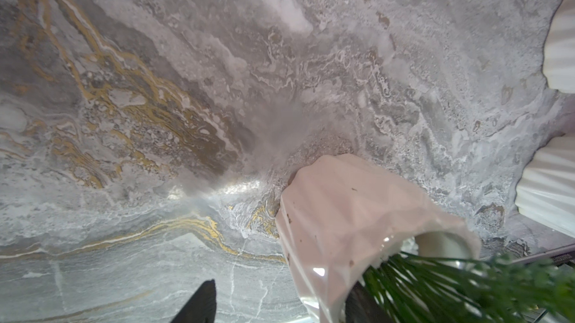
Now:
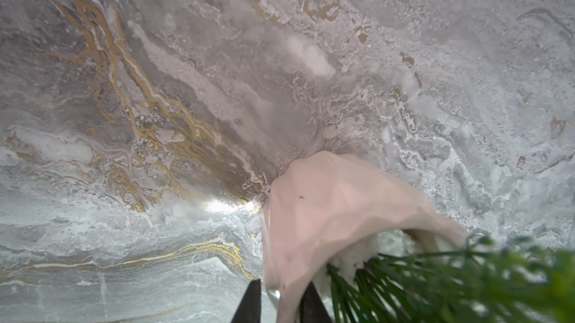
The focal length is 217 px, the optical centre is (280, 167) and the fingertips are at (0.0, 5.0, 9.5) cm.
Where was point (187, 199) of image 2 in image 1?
[153, 171]
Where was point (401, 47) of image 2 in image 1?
[377, 6]
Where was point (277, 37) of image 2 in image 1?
out of view
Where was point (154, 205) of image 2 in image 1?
[114, 180]
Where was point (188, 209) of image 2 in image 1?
[155, 183]
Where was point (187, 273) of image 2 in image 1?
[159, 252]
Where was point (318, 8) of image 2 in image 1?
out of view
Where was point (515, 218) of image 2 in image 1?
[469, 178]
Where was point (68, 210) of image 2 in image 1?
[0, 190]
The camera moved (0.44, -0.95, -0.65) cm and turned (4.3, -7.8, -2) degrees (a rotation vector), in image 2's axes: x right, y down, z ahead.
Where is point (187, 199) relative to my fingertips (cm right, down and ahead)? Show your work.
Match in image 1: (153, 171)
Lens distortion: small, but non-square pixels can throw off triangulation
Estimated depth ~ 14.2 cm
Right of the camera = (x - centre x) * depth / focal length = (187 - 280) * 14.2 / 217 = -6.1 cm
Down from the camera = (y - centre y) * depth / focal length = (199 - 167) * 14.2 / 217 = 2.1 cm
Offset = (right, down, depth) - fingertips = (-6.1, 2.1, 14.2) - (0.0, 5.0, 9.5) = (-6.1, -2.9, 4.7) cm
If I closed now, would that point be between the fingertips? no
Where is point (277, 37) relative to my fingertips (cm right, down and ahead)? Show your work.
Match in image 1: out of view, so can't triangulate
Estimated depth ~ 12.5 cm
Right of the camera ~ -0.2 cm
Down from the camera ~ -7.0 cm
Offset = (right, down, depth) - fingertips = (-0.2, -7.0, 12.5) - (0.0, 5.0, 9.5) = (-0.2, -12.0, 3.0) cm
If I closed now, would that point be between the fingertips? no
